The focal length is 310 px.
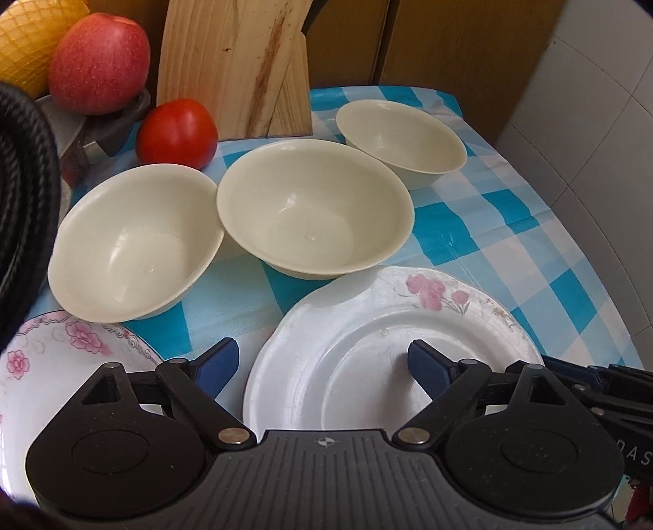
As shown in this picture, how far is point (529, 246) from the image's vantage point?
24.6 centimetres

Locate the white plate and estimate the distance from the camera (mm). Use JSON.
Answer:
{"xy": [367, 347], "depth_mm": 169}

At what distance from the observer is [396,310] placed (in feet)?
0.59

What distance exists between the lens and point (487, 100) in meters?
0.46

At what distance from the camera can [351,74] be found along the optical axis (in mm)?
343

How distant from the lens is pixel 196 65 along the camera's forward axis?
19.3 cm

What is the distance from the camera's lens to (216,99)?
0.23 m

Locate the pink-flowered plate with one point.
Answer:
(48, 359)

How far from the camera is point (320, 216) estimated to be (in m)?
0.22

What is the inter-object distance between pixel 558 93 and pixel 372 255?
23.51 inches

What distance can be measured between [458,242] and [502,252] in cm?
4.7

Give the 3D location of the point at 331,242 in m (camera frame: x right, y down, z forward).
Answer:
(0.004, -0.022, 0.208)

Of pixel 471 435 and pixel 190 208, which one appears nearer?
pixel 471 435

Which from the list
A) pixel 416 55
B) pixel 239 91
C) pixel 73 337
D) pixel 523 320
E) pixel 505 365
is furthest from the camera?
pixel 416 55

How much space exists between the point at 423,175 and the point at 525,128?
52.8 centimetres

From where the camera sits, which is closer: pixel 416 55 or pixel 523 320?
pixel 523 320

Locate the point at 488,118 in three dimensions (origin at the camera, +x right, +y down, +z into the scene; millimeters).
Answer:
(336, -323, 504)

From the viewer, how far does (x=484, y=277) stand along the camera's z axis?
0.714 feet

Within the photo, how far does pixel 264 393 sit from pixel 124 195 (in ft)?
0.52
